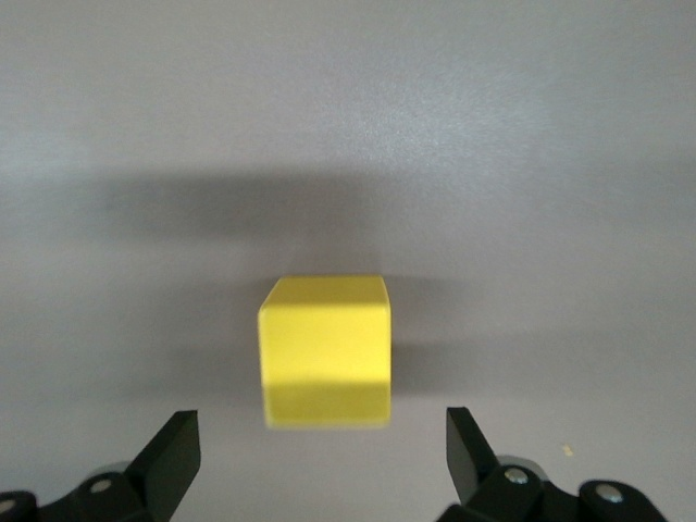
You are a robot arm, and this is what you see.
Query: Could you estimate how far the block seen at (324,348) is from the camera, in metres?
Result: 0.150 metres
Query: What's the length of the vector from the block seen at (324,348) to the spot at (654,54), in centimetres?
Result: 18.2 centimetres
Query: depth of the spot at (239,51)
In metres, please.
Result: 0.177 metres
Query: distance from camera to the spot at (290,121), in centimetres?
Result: 18.2 centimetres
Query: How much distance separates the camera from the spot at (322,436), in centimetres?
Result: 21.5 centimetres
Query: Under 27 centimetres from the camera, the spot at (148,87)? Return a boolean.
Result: True
